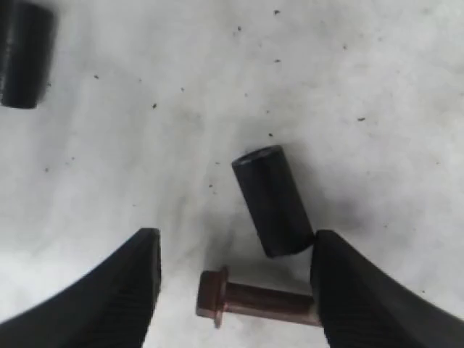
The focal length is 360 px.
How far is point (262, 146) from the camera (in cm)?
13.0
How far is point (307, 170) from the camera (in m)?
0.130
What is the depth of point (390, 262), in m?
0.133
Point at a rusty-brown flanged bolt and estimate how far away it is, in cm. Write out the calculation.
Pixel: (220, 296)
Endpoints: (197, 298), (305, 295)
Span in pixels = √((305 − 197)² + (298 − 295)²) = 108 px
Actual span ≈ 3.7 cm
Distance = focal length × actual span / span in pixels = 360 × 3.7 / 108 = 12.3 cm
